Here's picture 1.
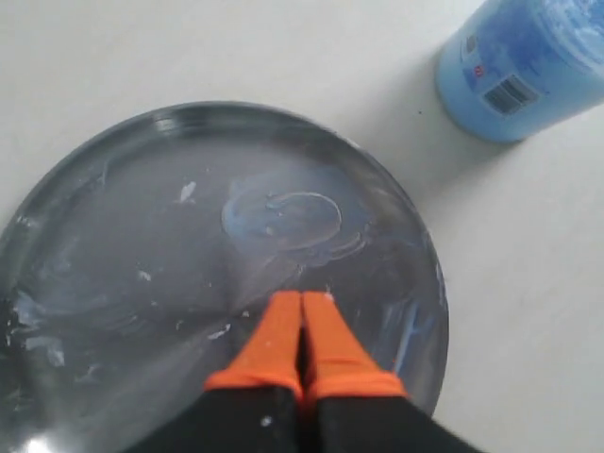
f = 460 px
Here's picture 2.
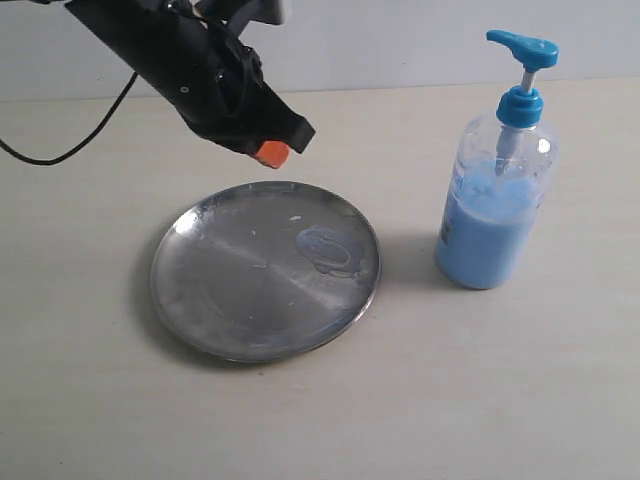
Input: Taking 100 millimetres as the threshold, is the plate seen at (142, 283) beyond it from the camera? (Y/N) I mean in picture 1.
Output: Y.
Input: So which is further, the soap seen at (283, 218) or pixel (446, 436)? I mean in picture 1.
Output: The soap seen at (283, 218).
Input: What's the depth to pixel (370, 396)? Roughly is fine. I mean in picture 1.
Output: Approx. 73 millimetres.
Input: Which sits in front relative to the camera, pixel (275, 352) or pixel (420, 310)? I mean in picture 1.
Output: Pixel (275, 352).
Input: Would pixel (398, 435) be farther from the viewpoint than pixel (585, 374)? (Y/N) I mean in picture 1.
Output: N.
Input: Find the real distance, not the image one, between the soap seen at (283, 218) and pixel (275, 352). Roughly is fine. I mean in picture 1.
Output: Approx. 209 millimetres.
